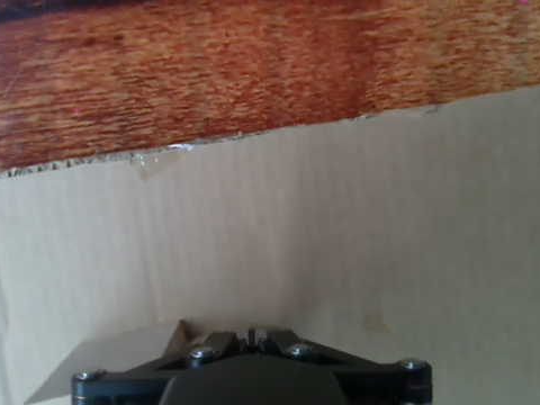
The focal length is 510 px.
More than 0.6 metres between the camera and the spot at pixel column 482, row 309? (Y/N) N
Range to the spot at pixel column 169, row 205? about 0.26 metres
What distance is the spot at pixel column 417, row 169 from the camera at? about 0.26 metres
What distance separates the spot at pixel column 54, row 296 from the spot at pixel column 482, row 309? about 0.22 metres
